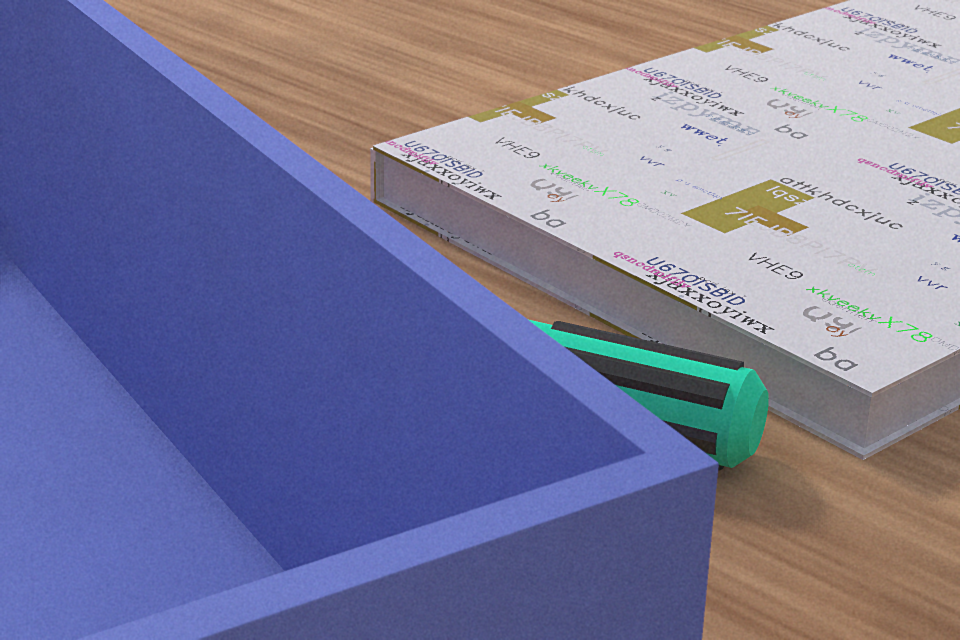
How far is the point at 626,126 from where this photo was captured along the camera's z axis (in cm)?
44.3

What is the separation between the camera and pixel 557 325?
34.5 centimetres

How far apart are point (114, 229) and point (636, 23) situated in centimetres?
25.3

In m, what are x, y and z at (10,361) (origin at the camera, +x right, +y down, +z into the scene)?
(-0.090, 0.008, 0.361)

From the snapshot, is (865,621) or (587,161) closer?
(865,621)

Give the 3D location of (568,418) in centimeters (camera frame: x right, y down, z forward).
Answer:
(1.0, 1.1, 21.3)

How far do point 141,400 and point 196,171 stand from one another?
0.066m

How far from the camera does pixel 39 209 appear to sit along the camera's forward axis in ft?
1.225

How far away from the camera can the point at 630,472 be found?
0.198 metres

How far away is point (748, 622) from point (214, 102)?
11.7 cm

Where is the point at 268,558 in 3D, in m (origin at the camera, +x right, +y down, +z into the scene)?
(-0.034, 0.039, 0.306)

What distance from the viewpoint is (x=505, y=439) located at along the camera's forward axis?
0.747 ft

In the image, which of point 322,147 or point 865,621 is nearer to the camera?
point 865,621

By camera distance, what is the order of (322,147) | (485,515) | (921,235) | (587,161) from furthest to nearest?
(322,147) → (587,161) → (921,235) → (485,515)

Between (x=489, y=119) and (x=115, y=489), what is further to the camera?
(x=489, y=119)

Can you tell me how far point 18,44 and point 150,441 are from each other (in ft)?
0.273

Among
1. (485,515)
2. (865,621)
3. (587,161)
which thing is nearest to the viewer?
(485,515)

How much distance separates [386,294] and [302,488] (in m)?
0.053

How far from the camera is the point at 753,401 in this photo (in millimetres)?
329

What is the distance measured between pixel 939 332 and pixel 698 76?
13.8 cm

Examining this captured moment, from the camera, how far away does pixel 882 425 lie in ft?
1.130

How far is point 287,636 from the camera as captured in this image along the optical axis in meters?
0.177

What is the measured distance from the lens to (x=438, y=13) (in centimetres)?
55.6
